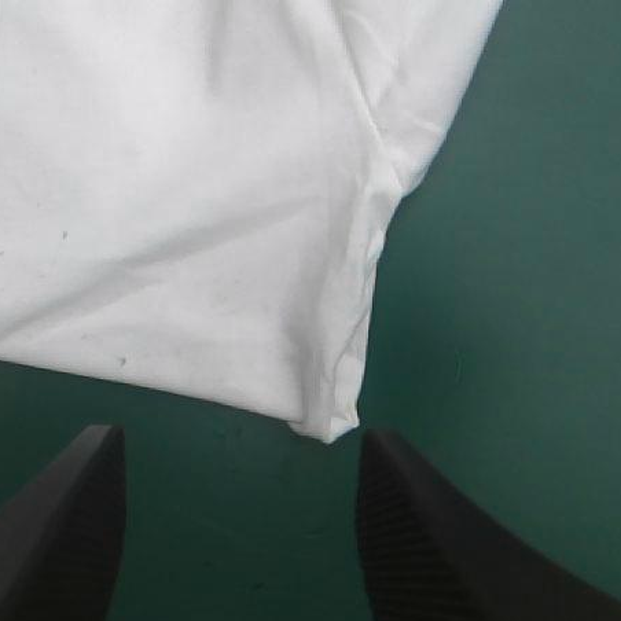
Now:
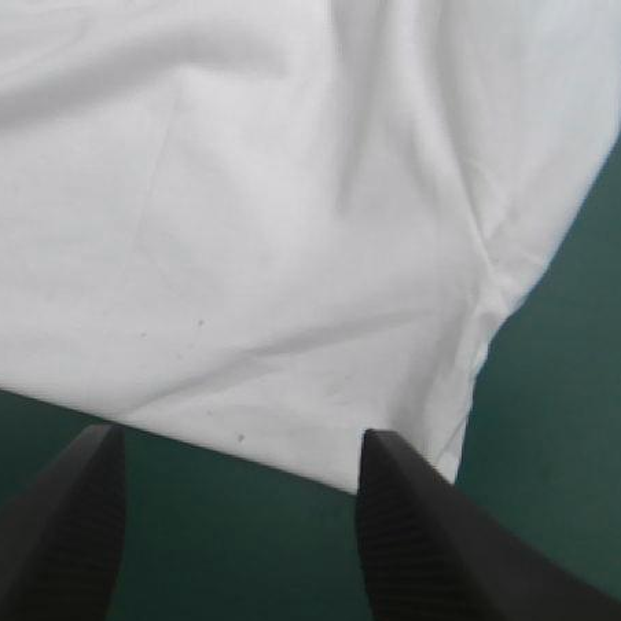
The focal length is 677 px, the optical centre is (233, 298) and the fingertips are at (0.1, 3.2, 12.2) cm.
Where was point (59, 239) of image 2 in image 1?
out of view
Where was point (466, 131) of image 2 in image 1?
out of view
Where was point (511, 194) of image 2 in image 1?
[398, 50]
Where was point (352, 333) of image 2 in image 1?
[235, 231]
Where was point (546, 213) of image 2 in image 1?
[438, 70]
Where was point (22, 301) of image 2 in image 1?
out of view
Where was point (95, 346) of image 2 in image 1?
out of view
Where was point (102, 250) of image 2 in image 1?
out of view
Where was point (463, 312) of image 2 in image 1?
[353, 195]
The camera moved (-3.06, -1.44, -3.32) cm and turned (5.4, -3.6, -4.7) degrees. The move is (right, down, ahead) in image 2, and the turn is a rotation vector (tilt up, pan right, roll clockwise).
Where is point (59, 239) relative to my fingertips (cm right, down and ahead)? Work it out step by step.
Same point in image 1: out of view, so can't triangulate
Estimated depth ≈ 30.2 cm
Right of the camera = (x - centre x) × depth / focal length = (59 - 233) × 30.2 / 677 = -7.8 cm
Down from the camera = (y - centre y) × depth / focal length = (239 - 298) × 30.2 / 677 = -2.6 cm
Offset = (right, down, depth) - fingertips = (-7.8, -2.6, 30.2) - (0.1, 3.2, 12.2) = (-7.9, -5.8, 18.0) cm
Between the fingers? no
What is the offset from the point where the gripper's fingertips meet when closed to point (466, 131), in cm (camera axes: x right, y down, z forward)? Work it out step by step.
Same point in image 1: out of view, so can't triangulate
Estimated depth ≈ 25.6 cm
Right of the camera = (x - centre x) × depth / focal length = (466 - 233) × 25.6 / 677 = 8.8 cm
Down from the camera = (y - centre y) × depth / focal length = (131 - 298) × 25.6 / 677 = -6.3 cm
Offset = (right, down, depth) - fingertips = (8.8, -6.3, 25.6) - (0.1, 3.2, 12.2) = (8.7, -9.5, 13.4) cm
Between the fingers? no
